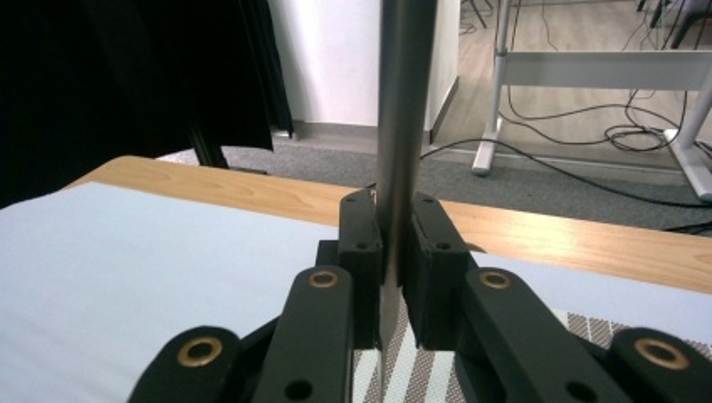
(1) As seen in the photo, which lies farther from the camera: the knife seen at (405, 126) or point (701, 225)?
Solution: Point (701, 225) is deeper.
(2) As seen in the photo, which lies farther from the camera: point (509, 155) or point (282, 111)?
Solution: Point (282, 111) is deeper.
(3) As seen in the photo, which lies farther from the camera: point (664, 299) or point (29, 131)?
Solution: Point (29, 131) is deeper.
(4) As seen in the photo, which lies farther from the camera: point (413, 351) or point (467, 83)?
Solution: Point (467, 83) is deeper.
